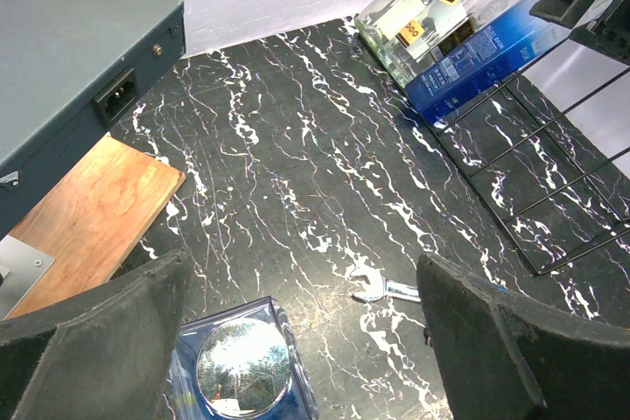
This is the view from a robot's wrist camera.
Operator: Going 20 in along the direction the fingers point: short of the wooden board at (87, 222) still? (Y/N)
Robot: N.
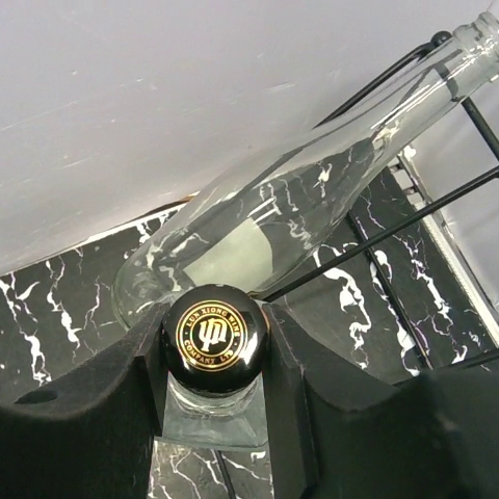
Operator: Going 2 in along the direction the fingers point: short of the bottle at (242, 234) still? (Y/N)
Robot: Y.
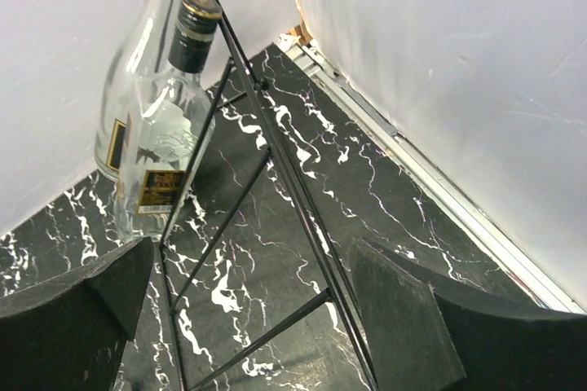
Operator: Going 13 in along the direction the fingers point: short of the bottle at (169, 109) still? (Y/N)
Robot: N.
